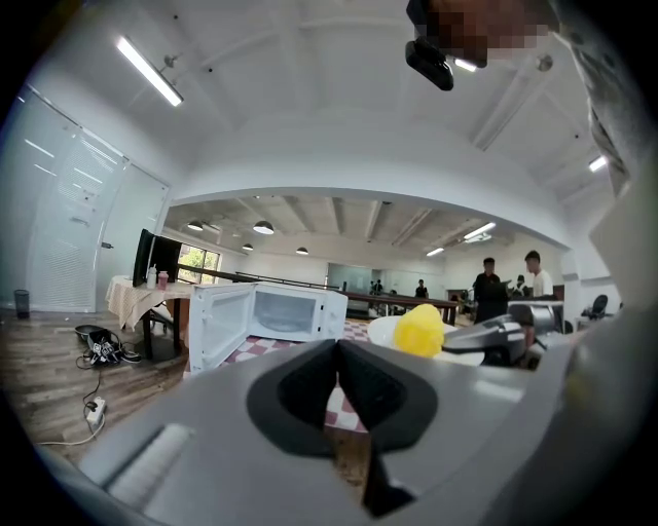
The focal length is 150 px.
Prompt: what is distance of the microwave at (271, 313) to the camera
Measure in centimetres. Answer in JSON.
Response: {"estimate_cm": 88.1}

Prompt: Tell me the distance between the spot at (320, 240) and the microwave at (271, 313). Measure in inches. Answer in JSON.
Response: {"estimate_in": 162.2}

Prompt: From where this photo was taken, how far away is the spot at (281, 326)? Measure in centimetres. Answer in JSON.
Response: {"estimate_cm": 74.9}

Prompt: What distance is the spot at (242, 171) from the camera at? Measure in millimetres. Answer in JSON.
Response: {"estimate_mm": 1837}

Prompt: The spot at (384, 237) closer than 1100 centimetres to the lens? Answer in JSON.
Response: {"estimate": true}

